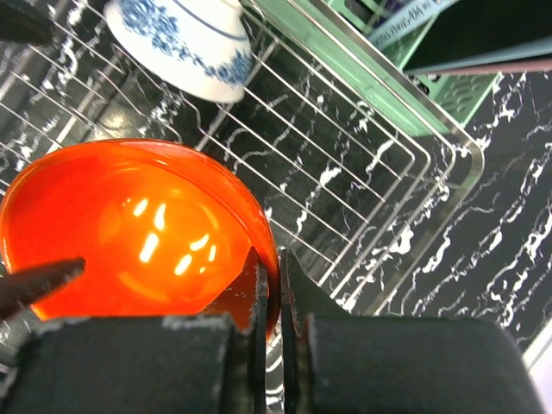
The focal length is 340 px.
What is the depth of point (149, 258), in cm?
16.3
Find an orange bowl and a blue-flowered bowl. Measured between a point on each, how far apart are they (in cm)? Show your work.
Orange bowl: pixel (164, 224), depth ≈ 15.9 cm
Blue-flowered bowl: pixel (192, 42), depth ≈ 22.8 cm
Gap in the image plane ≈ 12.1 cm
Depth gap = 22.8 - 15.9 = 6.9 cm
Straight-line distance = sqrt(gap in the image plane^2 + depth gap^2) = sqrt(12.1^2 + 6.9^2) = 13.9 cm
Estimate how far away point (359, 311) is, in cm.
42.2
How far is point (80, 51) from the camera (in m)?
0.329
